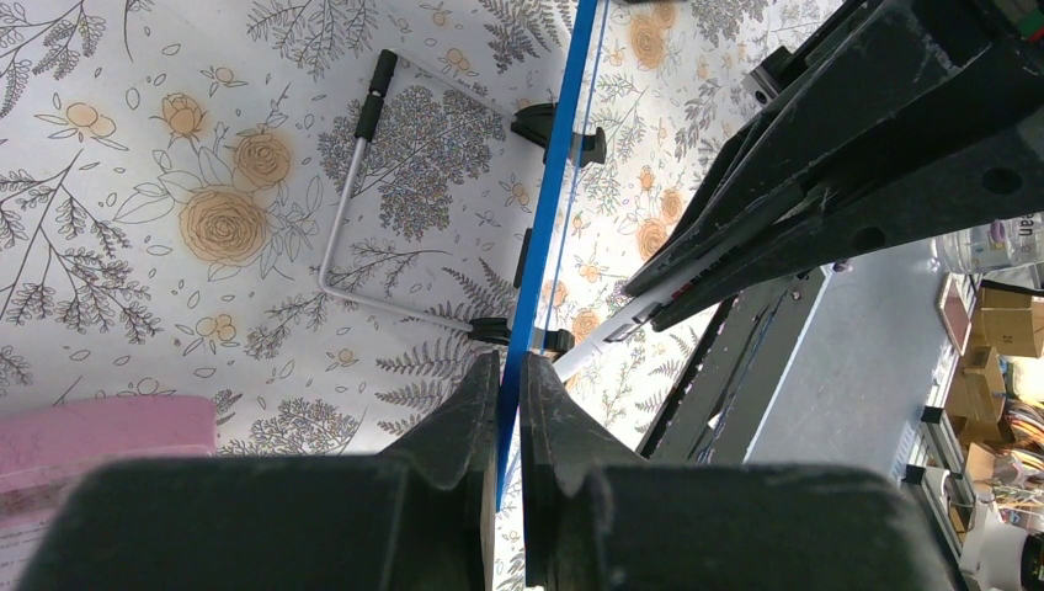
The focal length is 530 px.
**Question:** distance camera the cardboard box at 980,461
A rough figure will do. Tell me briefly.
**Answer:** 99 in, roughly.

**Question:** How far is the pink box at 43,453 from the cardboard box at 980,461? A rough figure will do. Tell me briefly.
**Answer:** 134 in

